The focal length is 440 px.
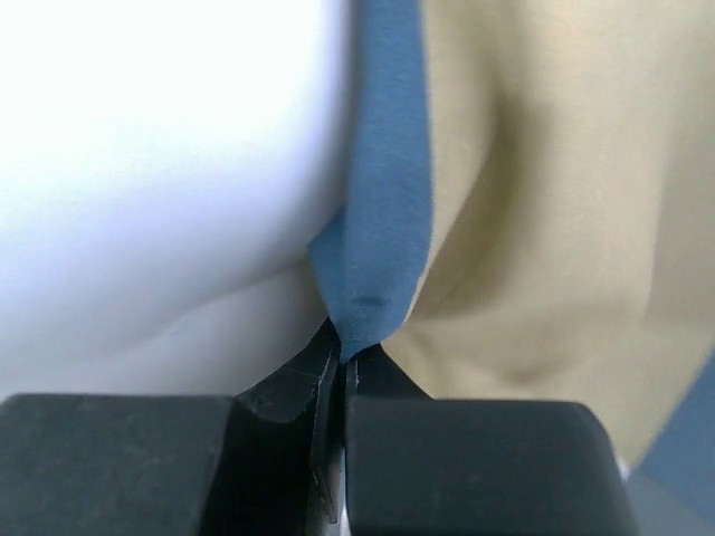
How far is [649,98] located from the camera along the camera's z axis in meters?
0.155

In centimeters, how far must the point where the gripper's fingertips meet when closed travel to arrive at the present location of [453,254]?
4.9

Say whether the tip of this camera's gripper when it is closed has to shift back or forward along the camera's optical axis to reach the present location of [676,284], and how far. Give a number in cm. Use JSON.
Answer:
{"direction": "forward", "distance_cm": 3.3}

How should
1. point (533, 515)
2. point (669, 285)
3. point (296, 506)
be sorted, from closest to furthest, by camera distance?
1. point (533, 515)
2. point (296, 506)
3. point (669, 285)

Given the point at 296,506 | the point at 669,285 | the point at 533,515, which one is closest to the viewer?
the point at 533,515

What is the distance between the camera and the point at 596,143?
0.505ft

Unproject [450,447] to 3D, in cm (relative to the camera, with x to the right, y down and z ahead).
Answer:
(0.6, 1.3, 3.1)

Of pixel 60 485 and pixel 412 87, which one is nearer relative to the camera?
pixel 60 485

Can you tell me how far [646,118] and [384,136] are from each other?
104mm

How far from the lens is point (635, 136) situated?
6.23 inches

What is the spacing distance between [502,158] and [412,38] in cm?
5.4

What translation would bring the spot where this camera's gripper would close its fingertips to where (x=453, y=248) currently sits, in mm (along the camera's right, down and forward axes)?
(39, -26, 16)

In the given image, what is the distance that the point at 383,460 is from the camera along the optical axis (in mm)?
30

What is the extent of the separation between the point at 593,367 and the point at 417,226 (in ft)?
0.399

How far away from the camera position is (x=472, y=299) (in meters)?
0.170

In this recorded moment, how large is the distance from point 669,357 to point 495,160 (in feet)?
0.400

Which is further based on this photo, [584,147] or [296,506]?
[584,147]

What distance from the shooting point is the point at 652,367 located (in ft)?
0.626

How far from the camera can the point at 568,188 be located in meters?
0.157

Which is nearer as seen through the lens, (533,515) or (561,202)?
(533,515)

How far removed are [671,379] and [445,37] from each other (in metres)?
0.173

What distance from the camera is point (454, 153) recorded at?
15.0 centimetres

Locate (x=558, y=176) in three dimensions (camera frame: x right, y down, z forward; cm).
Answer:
(6.9, -3.2, 15.4)

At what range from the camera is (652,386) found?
7.54 inches

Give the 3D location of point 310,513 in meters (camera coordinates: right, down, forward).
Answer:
(-0.008, 0.038, 0.068)
